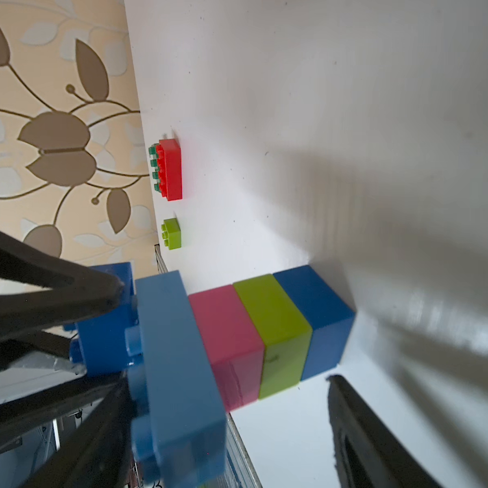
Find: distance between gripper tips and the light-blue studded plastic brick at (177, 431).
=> About 3.2 centimeters from the light-blue studded plastic brick at (177, 431).
